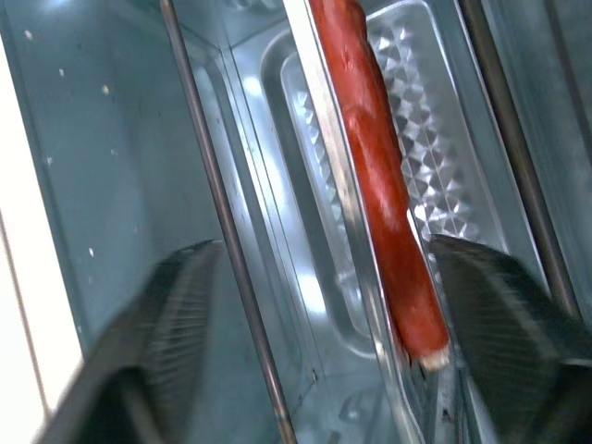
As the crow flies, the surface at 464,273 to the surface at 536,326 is 2.3 cm.
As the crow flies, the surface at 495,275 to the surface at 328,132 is 5.0 cm.
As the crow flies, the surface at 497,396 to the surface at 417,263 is 4.0 cm.
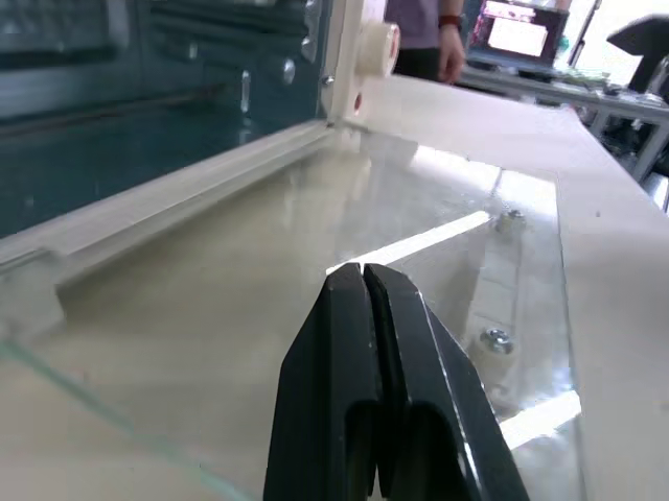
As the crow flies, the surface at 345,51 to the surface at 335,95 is 3.2 cm.
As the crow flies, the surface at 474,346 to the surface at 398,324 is 10.3 cm.
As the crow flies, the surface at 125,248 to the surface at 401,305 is 13.4 cm.
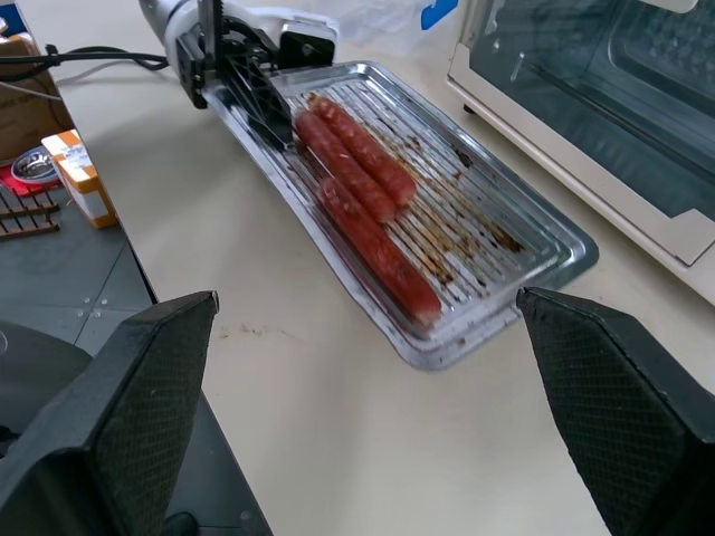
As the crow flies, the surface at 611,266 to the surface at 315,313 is 19.8 cm.
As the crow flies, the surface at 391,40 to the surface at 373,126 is 26.0 cm.
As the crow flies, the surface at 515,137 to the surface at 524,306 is 30.8 cm.
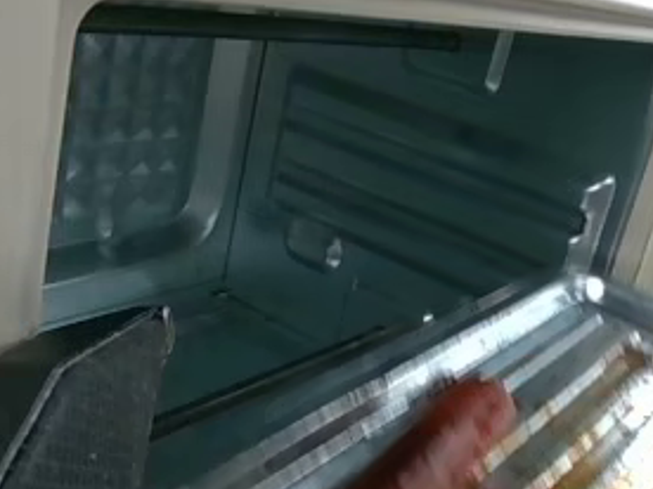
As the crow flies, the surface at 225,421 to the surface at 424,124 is 19.7 cm.
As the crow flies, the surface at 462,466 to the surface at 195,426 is 6.2 cm.
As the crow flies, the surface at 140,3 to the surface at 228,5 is 1.4 cm.
